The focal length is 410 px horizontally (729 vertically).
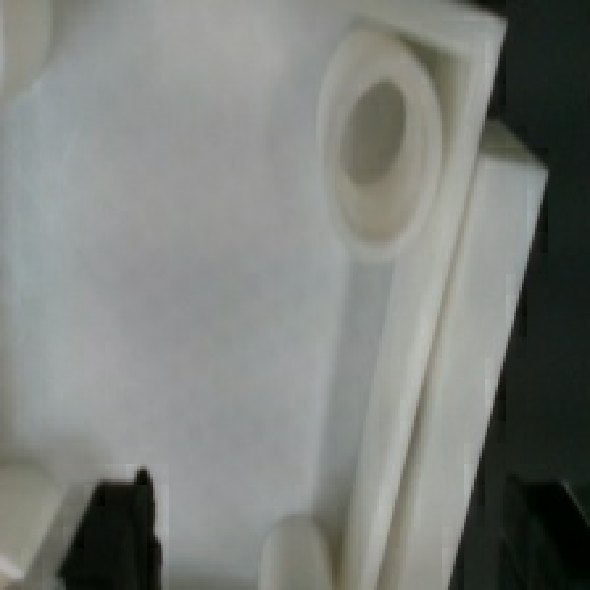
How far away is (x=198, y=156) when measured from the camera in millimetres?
142

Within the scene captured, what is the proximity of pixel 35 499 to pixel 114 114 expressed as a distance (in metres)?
0.099

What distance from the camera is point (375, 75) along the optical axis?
114mm

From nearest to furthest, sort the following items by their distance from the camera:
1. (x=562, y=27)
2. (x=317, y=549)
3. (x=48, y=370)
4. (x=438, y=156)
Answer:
1. (x=438, y=156)
2. (x=562, y=27)
3. (x=48, y=370)
4. (x=317, y=549)

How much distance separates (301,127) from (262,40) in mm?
20

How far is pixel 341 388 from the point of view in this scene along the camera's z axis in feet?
0.558

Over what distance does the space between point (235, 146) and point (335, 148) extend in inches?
1.55

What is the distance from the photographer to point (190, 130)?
0.457ft

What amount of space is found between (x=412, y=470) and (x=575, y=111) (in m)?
0.091

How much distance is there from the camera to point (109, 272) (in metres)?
0.151

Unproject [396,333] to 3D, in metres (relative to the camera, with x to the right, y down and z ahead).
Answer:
(0.035, 0.009, 0.149)

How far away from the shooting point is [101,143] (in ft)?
0.455

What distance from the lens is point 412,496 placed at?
0.150 m

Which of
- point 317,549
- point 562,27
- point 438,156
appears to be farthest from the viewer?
point 317,549

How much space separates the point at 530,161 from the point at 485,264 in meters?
0.020

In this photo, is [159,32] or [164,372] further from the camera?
[164,372]

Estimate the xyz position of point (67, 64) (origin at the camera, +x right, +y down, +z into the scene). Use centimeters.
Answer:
(-7.3, -4.0, 13.1)

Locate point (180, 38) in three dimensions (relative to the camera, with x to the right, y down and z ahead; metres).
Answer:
(-0.037, -0.045, 0.131)

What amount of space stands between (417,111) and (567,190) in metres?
0.076

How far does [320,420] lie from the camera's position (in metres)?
0.174

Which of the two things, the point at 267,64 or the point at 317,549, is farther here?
the point at 317,549

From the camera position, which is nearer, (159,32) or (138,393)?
(159,32)

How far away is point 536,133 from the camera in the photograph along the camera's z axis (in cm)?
14.7
